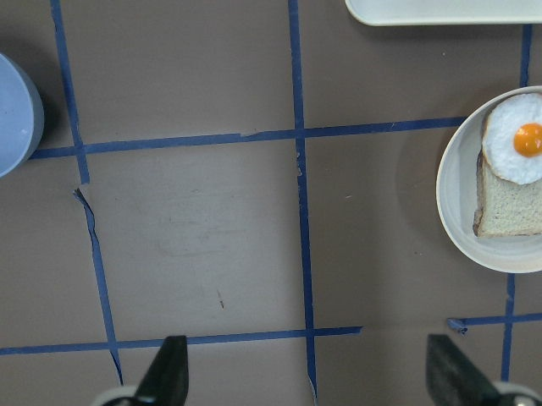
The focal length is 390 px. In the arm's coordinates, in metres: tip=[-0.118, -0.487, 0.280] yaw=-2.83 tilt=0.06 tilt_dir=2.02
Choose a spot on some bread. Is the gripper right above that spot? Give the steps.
Bread: pixel (509, 211)
Spot straight below the gripper: (284, 212)
Error right in the image: about 0.243 m
Error up in the image: about 0.001 m
Image right, in the arm's axes = (cos(yaw), sin(yaw)) = (cos(-2.83), sin(-2.83)) = (-0.952, -0.307)
Image up, in the arm's axes = (-sin(yaw), cos(yaw)) = (0.307, -0.952)
Move = error right * image right + error up * image up = 0.243 * (-0.952, -0.307) + 0.001 * (0.307, -0.952) = (-0.231, -0.076) m
New position = tip + move = (-0.118, -0.487) + (-0.231, -0.076) = (-0.349, -0.563) m
Length of the move = sqrt((-0.231)^2 + (-0.076)^2) = 0.243 m
Lined up (within 0.02 m)? 0.243 >= 0.02, so no
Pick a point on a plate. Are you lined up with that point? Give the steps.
Plate: pixel (505, 254)
Spot straight below the gripper: (284, 212)
Error right in the image: about 0.250 m
Error up in the image: about -0.052 m
Image right, in the arm's axes = (cos(yaw), sin(yaw)) = (cos(-2.83), sin(-2.83)) = (-0.952, -0.307)
Image up, in the arm's axes = (-sin(yaw), cos(yaw)) = (0.307, -0.952)
Move = error right * image right + error up * image up = 0.250 * (-0.952, -0.307) + (-0.052) * (0.307, -0.952) = (-0.254, -0.027) m
New position = tip + move = (-0.118, -0.487) + (-0.254, -0.027) = (-0.372, -0.514) m
Length of the move = sqrt((-0.254)^2 + (-0.027)^2) = 0.255 m
Lined up (within 0.02 m)? 0.255 >= 0.02, so no
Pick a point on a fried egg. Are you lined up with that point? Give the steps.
Fried egg: pixel (512, 135)
Spot straight below the gripper: (284, 212)
Error right in the image: about 0.232 m
Error up in the image: about 0.081 m
Image right, in the arm's axes = (cos(yaw), sin(yaw)) = (cos(-2.83), sin(-2.83)) = (-0.952, -0.307)
Image up, in the arm's axes = (-sin(yaw), cos(yaw)) = (0.307, -0.952)
Move = error right * image right + error up * image up = 0.232 * (-0.952, -0.307) + 0.081 * (0.307, -0.952) = (-0.196, -0.148) m
New position = tip + move = (-0.118, -0.487) + (-0.196, -0.148) = (-0.314, -0.635) m
Length of the move = sqrt((-0.196)^2 + (-0.148)^2) = 0.246 m
Lined up (within 0.02 m)? 0.246 >= 0.02, so no
